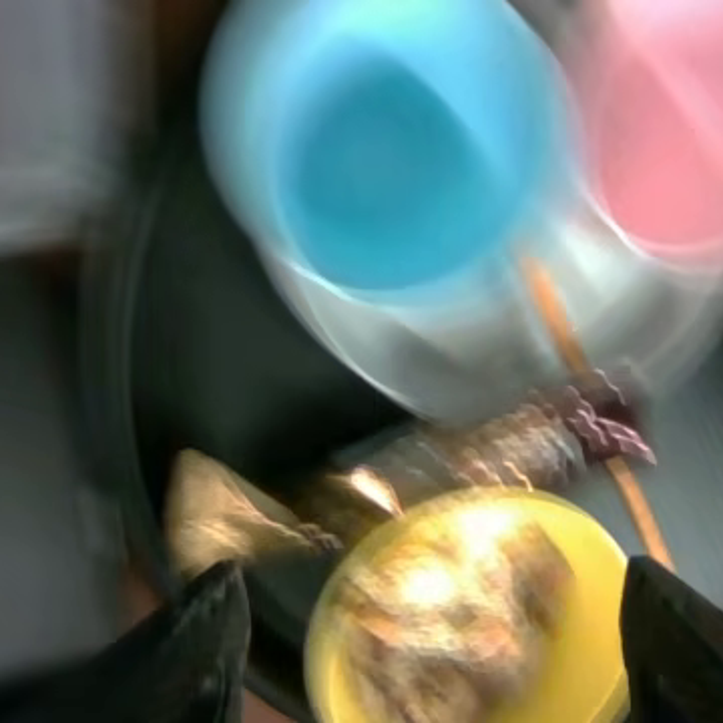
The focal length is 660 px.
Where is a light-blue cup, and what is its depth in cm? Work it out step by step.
Location: (386, 123)
Edges: (205, 150), (569, 150)
Apparent size = 569 − 205 = 364 px
Actual size ≈ 13.1 cm
Depth = focal length × actual size / apparent size = 660 × 13.1 / 364 = 23.8 cm
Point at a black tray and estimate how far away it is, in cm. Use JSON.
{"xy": [211, 378], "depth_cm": 23.6}
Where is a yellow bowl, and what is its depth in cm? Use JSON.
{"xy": [579, 693], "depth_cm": 26.2}
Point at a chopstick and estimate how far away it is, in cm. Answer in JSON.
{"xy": [547, 300], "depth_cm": 25.8}
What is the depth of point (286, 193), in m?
0.23
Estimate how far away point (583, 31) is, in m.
0.23
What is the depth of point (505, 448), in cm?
22.9
